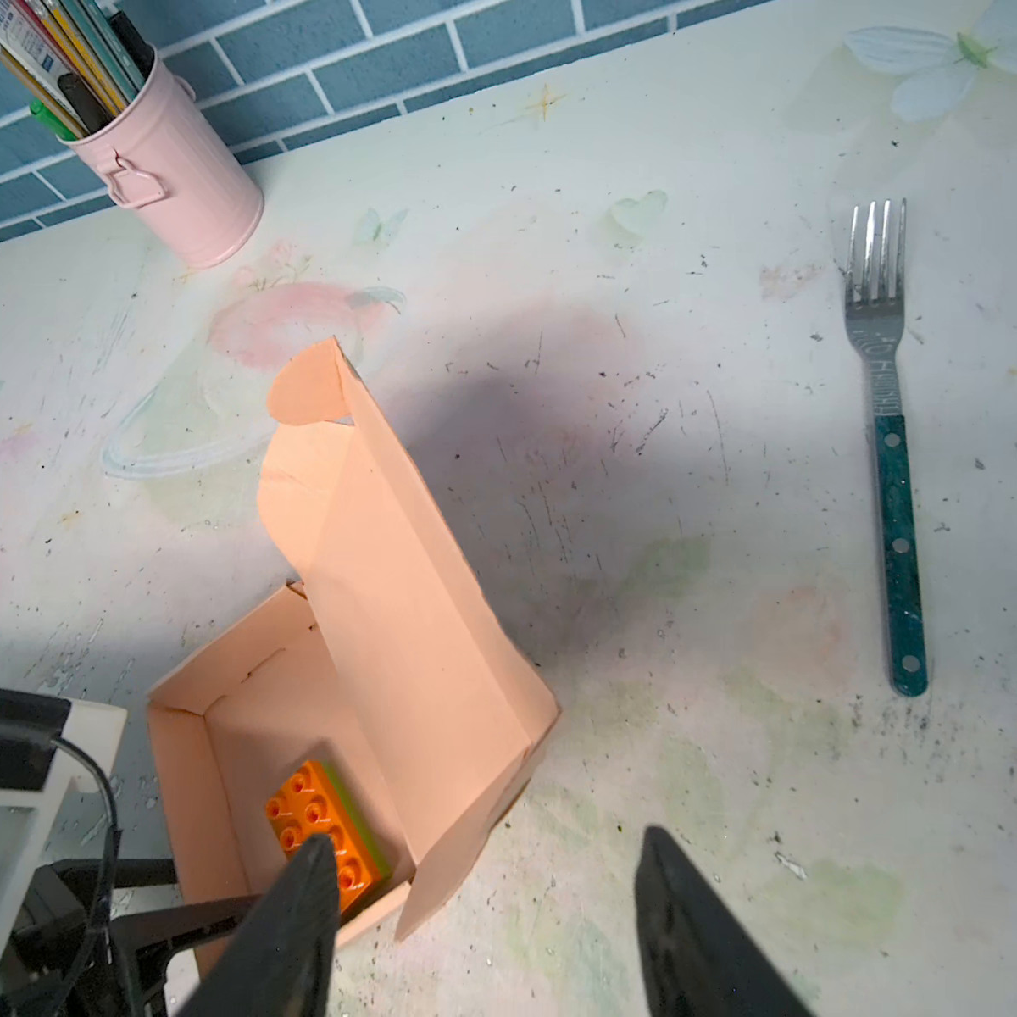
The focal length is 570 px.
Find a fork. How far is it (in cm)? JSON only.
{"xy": [872, 305], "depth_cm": 29.1}
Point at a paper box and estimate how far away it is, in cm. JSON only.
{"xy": [290, 686], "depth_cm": 33.3}
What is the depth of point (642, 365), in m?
0.327
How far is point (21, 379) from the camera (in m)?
0.557
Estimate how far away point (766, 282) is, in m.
0.318
